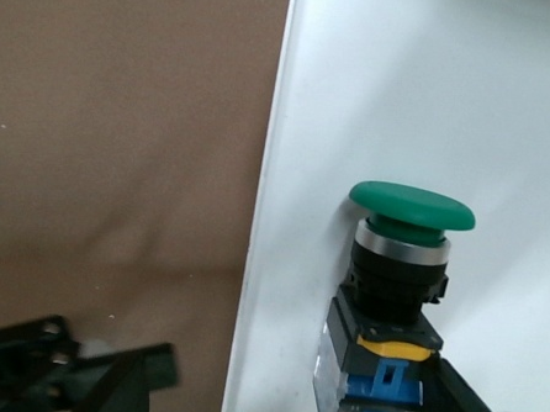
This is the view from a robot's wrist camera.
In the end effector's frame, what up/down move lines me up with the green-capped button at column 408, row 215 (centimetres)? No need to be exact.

up: 4

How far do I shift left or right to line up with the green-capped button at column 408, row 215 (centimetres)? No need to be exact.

right: 5

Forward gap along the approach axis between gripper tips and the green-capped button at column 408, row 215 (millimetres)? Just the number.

35

